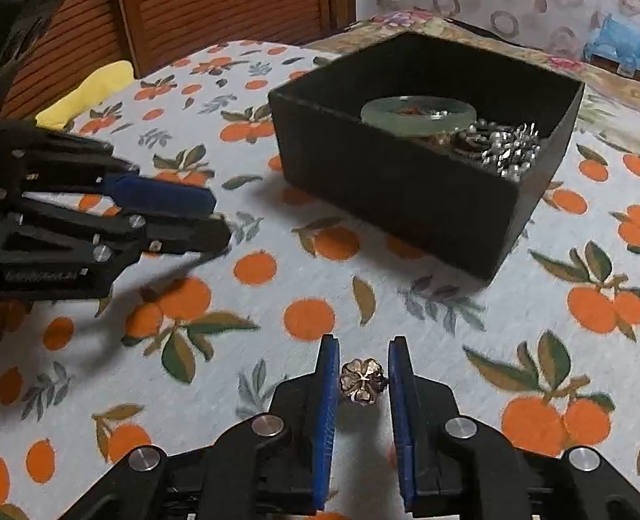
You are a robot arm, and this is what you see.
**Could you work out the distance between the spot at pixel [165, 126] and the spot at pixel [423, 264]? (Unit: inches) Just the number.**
9.4

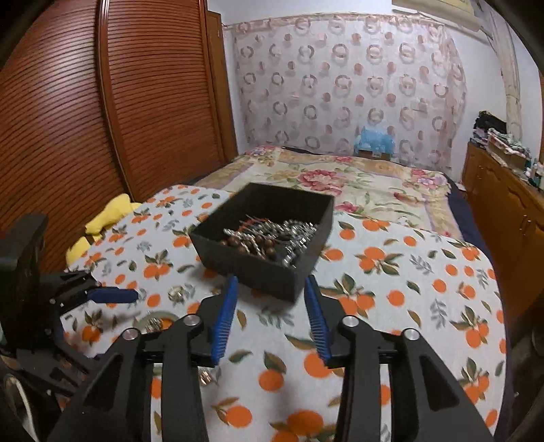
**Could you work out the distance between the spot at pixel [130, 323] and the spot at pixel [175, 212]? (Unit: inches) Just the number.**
9.3

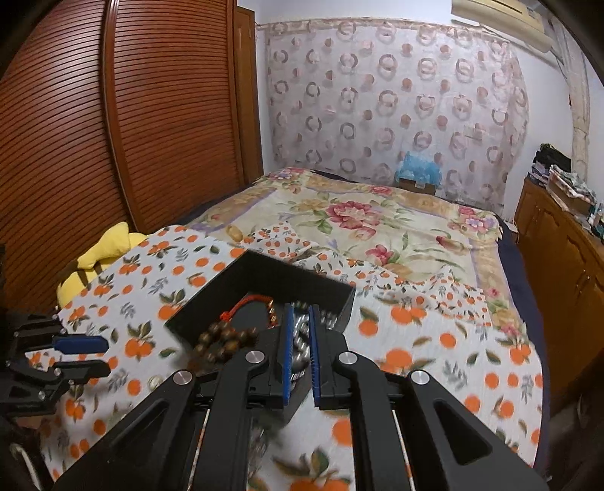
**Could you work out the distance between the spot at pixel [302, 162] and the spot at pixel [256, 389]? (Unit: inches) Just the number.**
89.2

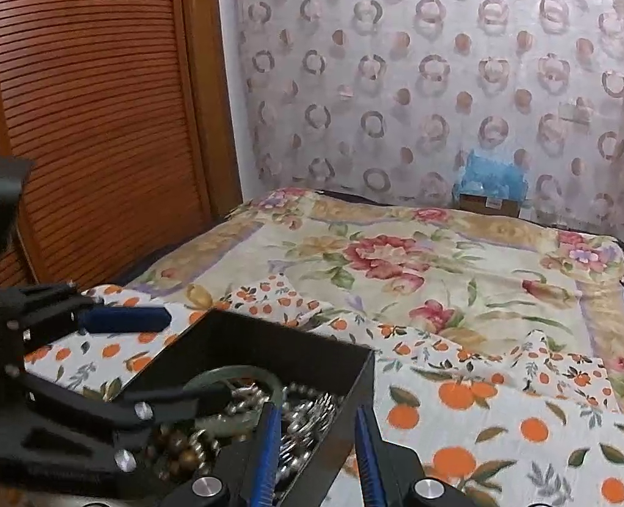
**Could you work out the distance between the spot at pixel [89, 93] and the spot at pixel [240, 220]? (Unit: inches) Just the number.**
26.7

